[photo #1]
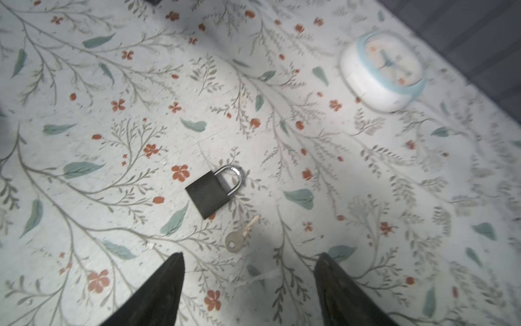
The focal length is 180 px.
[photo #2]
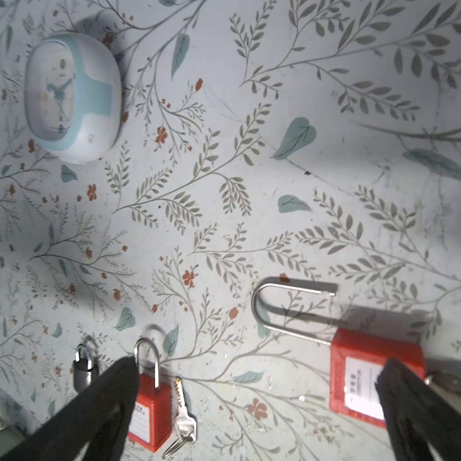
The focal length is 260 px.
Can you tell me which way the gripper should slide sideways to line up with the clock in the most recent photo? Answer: left
